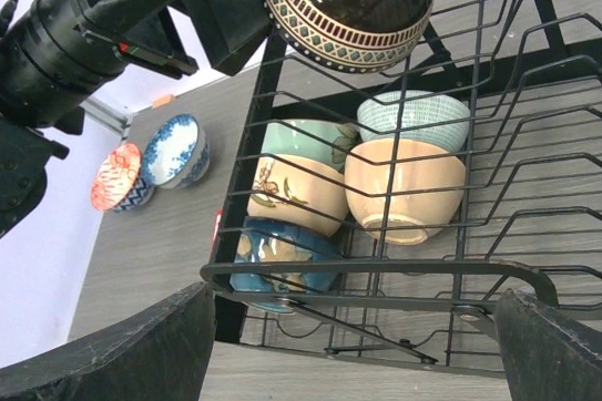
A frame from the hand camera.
> The teal bowl seen at (288, 141) — left of the gripper or not? (Y/N)
Y
> Straight-line distance, gripper fingertips to the blue bowl seen at (263, 248) (millimeters)?
292 millimetres
> gripper pushed 600 millimetres where it points... still short of the teal bowl seen at (288, 141)? (Y/N)
N
